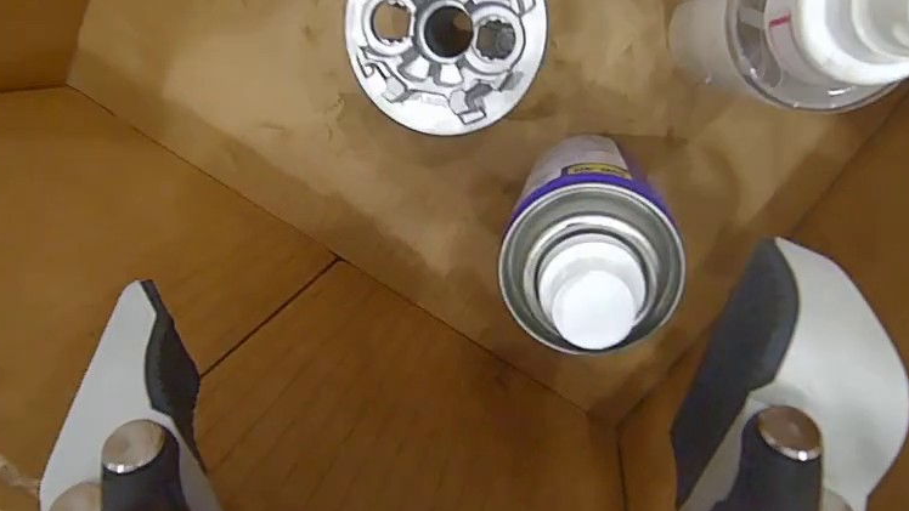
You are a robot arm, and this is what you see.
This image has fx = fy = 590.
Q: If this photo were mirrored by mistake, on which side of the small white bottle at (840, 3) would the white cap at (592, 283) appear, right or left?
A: Right
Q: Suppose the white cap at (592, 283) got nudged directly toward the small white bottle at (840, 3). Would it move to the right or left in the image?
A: Right
